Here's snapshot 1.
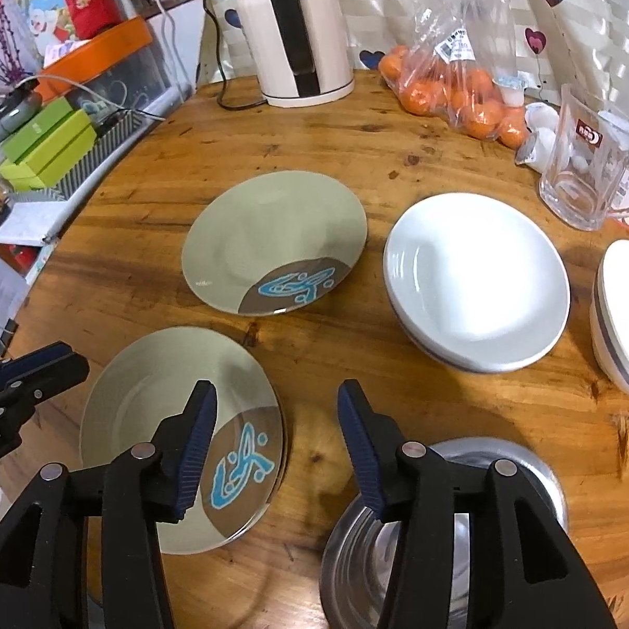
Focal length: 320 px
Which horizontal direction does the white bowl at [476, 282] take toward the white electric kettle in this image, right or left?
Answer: left
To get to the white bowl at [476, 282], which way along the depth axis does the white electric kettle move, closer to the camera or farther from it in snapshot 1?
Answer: closer
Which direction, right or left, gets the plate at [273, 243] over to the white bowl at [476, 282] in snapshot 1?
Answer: right
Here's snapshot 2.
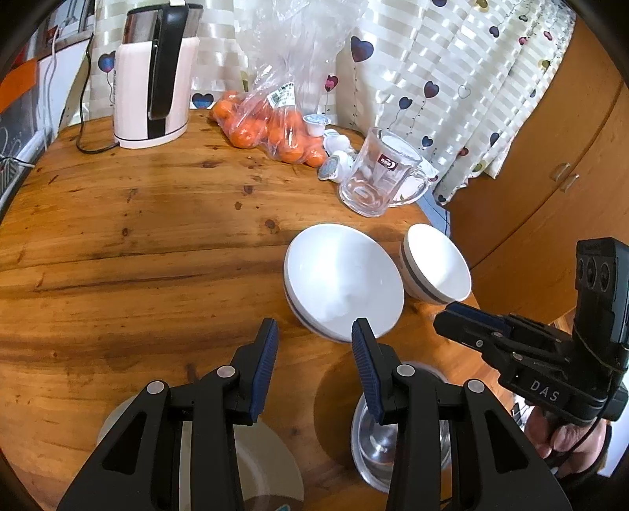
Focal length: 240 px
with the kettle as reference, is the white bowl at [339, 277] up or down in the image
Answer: down
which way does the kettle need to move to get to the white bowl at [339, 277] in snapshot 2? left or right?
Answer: right
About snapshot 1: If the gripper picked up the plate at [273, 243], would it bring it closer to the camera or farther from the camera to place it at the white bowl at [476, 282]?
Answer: closer
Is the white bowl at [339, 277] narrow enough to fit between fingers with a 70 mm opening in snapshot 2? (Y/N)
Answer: N
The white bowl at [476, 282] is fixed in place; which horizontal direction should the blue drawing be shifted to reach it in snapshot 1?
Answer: right
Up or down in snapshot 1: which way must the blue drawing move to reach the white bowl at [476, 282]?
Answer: up
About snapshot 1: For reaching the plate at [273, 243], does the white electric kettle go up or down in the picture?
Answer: down
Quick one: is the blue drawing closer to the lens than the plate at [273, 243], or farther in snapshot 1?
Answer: closer
